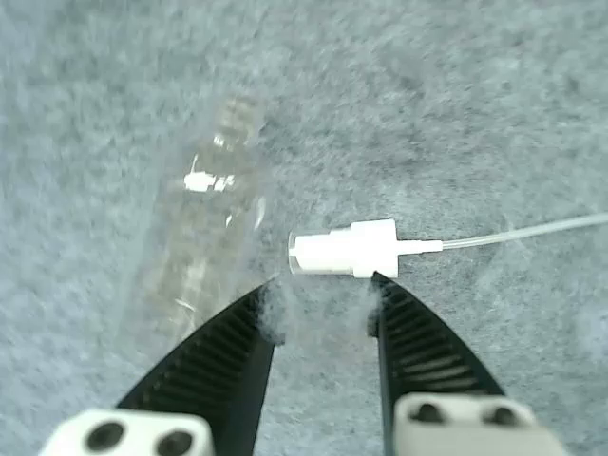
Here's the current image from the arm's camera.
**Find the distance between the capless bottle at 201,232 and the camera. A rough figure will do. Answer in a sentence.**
It's about 18 cm away.

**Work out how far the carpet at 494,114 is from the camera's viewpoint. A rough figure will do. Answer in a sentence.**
It's 15 cm away.

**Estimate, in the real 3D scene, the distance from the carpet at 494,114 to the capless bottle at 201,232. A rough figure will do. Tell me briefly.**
Best guess: 12 cm.

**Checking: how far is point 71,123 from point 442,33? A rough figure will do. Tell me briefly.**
Roughly 14 cm.

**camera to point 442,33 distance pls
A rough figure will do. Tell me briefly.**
Roughly 14 cm.

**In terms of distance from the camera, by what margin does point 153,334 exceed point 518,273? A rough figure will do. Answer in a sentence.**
The gap is 3 cm.

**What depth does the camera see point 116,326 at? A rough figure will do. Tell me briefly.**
Looks like 21 cm.

